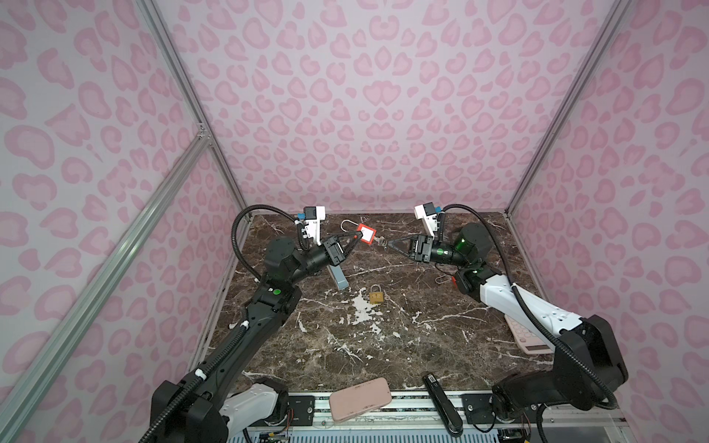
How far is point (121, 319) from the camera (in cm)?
64.8
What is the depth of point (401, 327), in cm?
90.2
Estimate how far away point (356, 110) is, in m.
0.935
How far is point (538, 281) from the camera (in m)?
1.055
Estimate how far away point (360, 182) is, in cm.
114.8
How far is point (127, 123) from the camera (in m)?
0.667
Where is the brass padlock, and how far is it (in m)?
(375, 297), 0.952 m
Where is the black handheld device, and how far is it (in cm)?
(449, 414), 70.2 cm
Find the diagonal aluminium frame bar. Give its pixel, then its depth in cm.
(84, 300), 53.5 cm
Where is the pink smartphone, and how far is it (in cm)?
(353, 401), 74.9 cm
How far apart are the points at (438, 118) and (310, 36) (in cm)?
47.1
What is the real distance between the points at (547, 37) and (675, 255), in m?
0.647
